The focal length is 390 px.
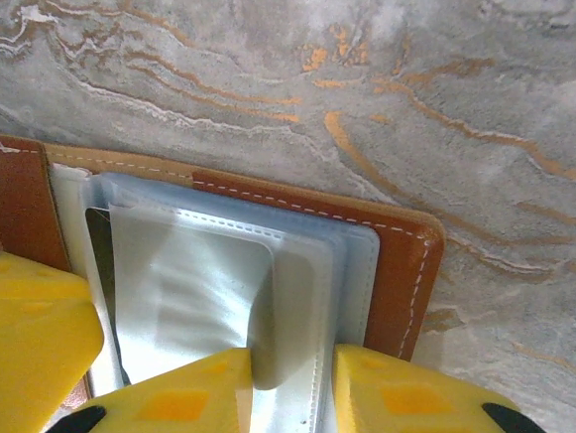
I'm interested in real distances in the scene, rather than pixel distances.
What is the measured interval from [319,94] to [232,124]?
2.1 cm

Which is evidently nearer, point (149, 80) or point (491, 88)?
point (491, 88)

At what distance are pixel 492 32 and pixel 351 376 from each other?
0.065m

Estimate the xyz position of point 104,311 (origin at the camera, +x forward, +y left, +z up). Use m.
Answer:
(0.109, 0.052, -0.027)

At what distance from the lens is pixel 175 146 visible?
9.4cm

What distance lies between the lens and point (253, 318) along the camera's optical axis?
0.293ft

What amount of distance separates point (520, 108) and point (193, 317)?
82mm

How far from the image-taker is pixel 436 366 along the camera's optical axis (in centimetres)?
9.1

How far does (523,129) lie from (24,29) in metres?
0.116

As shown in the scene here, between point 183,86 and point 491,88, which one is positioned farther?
point 183,86

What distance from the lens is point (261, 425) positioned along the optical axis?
4.03 inches

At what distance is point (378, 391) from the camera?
0.068 metres

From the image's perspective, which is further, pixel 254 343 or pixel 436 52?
pixel 254 343

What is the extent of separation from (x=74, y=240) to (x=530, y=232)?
114 mm

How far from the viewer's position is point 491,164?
7.0 cm

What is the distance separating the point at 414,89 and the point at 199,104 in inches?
1.82

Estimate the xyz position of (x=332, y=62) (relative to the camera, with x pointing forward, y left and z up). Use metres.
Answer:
(0.073, -0.008, 0.029)

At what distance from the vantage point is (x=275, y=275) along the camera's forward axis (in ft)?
0.271

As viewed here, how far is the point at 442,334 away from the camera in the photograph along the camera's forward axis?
87mm

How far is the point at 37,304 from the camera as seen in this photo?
3.65 inches

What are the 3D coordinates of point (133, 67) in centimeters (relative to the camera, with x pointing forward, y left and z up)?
(8.9, 3.6, 3.5)
